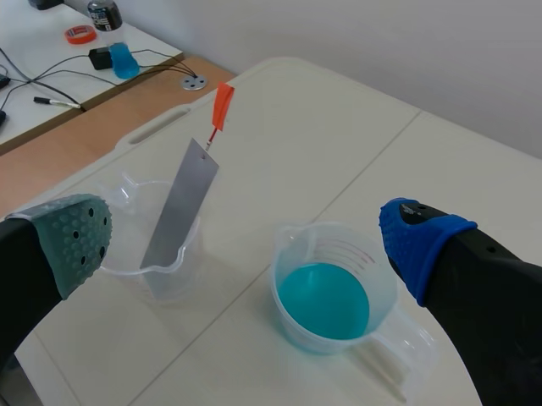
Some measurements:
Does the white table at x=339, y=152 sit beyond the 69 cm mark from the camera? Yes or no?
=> no
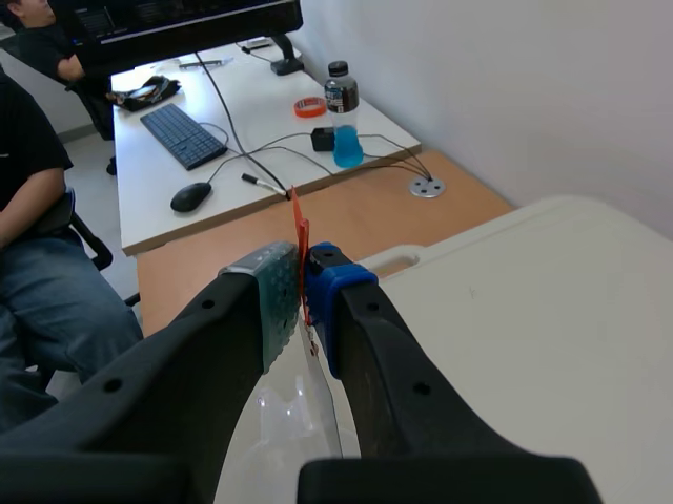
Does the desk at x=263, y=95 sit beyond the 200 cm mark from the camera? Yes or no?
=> no
